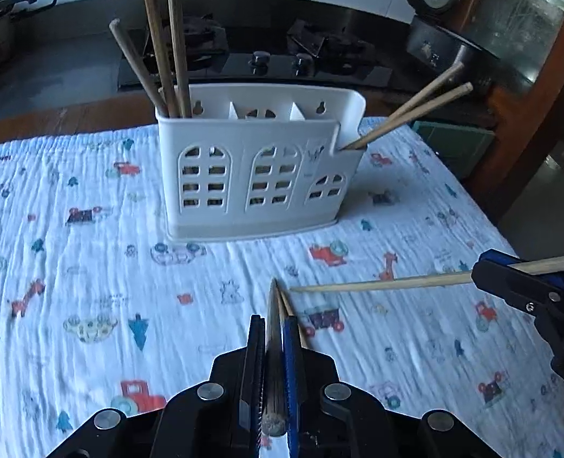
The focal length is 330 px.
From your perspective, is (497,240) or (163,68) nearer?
(163,68)

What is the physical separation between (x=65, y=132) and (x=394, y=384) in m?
0.542

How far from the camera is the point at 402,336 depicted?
0.300 meters

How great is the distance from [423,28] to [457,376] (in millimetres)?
1020

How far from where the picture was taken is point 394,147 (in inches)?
21.24

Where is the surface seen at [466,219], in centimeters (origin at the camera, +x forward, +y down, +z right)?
(45.6, -1.7, 28.3)

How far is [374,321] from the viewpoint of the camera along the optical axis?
30.7 cm

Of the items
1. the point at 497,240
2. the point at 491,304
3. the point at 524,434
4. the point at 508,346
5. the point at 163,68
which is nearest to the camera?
the point at 163,68

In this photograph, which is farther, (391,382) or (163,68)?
(391,382)

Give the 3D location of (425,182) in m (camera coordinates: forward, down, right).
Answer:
(0.494, -0.075, 0.227)

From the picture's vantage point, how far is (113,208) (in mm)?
340

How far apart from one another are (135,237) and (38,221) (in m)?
0.127

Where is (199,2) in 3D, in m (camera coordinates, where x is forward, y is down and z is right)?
(0.829, -0.697, -0.245)

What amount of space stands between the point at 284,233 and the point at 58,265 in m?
0.243

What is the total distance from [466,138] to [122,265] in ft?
3.251

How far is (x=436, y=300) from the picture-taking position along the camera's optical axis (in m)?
0.338

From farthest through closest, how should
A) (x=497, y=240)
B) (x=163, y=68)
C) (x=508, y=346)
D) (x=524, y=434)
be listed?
(x=497, y=240) → (x=508, y=346) → (x=524, y=434) → (x=163, y=68)

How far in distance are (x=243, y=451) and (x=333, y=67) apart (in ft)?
2.946

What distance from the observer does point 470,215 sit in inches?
18.34

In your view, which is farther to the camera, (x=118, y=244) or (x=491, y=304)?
(x=491, y=304)

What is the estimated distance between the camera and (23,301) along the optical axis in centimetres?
24.3

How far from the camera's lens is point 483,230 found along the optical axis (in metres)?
0.447

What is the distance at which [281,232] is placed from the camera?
1.174 ft
